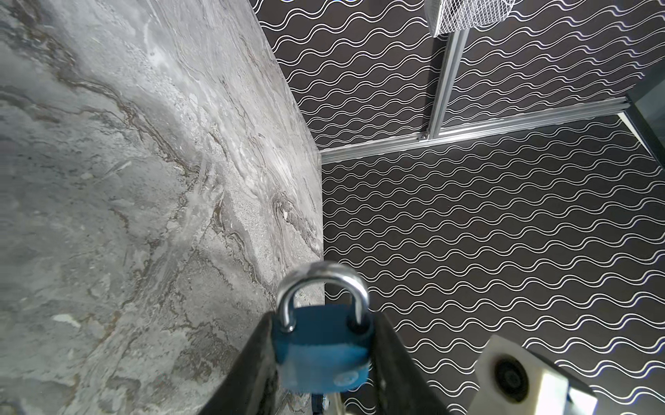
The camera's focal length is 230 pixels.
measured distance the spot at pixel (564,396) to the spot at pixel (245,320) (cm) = 28
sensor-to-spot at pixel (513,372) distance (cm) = 13
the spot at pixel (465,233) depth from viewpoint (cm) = 67
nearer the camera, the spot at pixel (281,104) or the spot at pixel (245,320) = spot at pixel (245,320)
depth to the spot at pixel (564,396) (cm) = 12
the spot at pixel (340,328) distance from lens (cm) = 9
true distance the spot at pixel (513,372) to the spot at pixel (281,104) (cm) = 51
